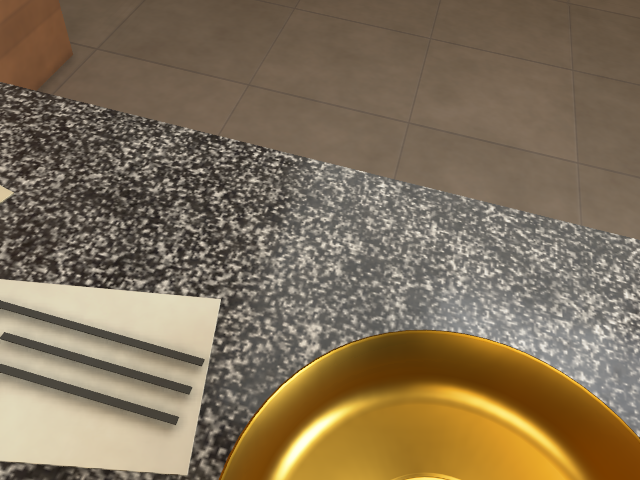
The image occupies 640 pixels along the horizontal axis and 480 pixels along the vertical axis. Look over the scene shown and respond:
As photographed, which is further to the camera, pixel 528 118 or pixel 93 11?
pixel 93 11

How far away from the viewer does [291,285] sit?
692 mm

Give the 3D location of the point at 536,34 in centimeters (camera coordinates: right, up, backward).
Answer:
(114.8, 109.0, -304.3)

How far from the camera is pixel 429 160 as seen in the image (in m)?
2.311

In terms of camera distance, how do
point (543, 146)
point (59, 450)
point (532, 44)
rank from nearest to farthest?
point (59, 450), point (543, 146), point (532, 44)

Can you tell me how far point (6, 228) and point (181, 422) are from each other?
1.133 ft

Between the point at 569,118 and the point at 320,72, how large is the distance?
1.144m

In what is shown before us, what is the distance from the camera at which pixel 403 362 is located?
0.570 m

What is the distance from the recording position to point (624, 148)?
97.65 inches

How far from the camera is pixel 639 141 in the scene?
252.2 cm

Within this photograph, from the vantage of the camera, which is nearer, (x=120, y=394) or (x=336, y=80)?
(x=120, y=394)

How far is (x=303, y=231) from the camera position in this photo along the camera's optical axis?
74.9 cm

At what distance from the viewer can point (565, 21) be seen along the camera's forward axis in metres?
3.165

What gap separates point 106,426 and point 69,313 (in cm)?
14.4

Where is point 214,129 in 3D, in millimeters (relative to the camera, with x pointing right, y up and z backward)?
(-425, 445, -2311)

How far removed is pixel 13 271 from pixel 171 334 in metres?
0.208

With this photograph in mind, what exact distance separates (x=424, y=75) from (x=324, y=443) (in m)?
2.410

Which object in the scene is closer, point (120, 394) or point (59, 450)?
point (59, 450)

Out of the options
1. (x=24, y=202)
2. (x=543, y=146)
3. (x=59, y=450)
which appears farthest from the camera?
(x=543, y=146)

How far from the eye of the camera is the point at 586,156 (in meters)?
2.421

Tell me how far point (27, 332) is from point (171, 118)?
1.836m

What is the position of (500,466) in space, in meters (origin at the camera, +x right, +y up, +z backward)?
(0.175, -0.219, -0.556)

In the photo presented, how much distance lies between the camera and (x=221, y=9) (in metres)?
2.910
